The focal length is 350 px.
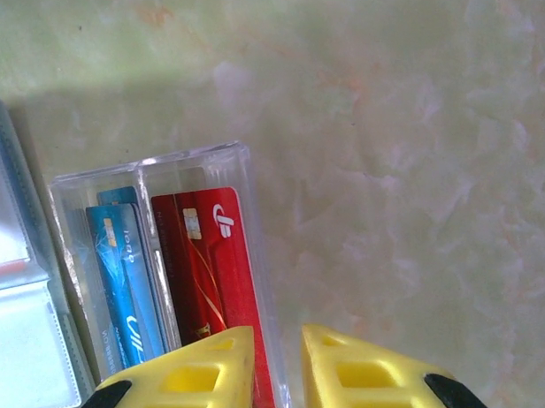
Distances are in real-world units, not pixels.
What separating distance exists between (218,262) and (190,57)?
3.59 inches

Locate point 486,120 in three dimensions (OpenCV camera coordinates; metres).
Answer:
(0.098, -0.038, 0.156)

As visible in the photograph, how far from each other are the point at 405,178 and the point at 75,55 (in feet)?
0.519

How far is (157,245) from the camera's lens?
13.7cm

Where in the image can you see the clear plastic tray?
(243,162)

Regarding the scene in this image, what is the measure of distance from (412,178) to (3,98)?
18.8 cm

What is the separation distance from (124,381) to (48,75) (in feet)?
0.477

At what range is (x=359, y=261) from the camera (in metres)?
0.163

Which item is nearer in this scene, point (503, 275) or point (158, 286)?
point (158, 286)

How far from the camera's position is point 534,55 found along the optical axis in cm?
15.4

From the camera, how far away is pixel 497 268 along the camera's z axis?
164 mm

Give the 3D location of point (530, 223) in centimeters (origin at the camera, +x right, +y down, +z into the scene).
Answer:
(12.2, 0.9, 16.2)

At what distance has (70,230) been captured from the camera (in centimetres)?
15.8

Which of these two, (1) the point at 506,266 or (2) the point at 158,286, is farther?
(1) the point at 506,266

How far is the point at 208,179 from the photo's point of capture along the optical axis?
0.507 ft

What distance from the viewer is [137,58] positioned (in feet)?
0.497

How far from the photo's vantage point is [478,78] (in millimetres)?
154
